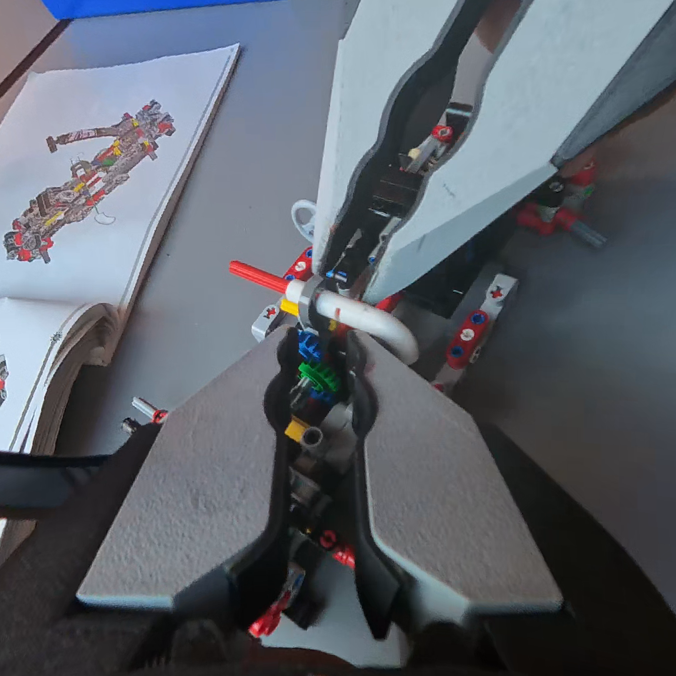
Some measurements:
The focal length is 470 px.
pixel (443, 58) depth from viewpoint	13.2 centimetres
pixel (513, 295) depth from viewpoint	20.3 centimetres
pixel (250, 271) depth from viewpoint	19.4 centimetres
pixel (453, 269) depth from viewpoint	19.3 centimetres
